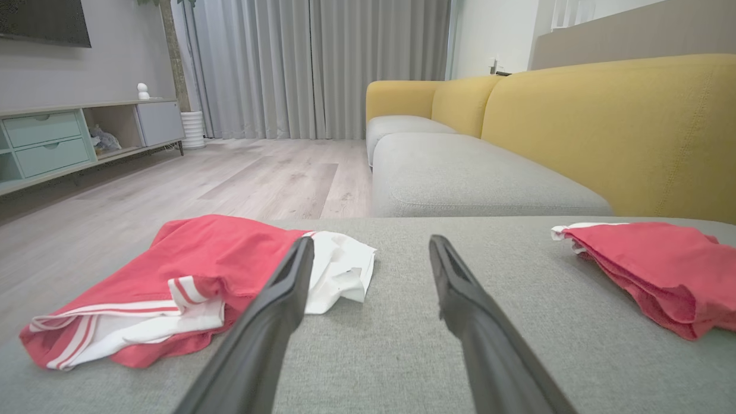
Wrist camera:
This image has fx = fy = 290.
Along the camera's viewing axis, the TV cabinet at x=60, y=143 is 154 centimeters out.
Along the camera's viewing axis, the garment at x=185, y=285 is 21 centimeters out.
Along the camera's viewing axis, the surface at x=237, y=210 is 147 centimeters out.
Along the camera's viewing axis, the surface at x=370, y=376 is 20 centimeters out.
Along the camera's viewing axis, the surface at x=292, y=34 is 333 centimeters out.
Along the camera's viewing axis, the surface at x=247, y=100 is 354 centimeters out.
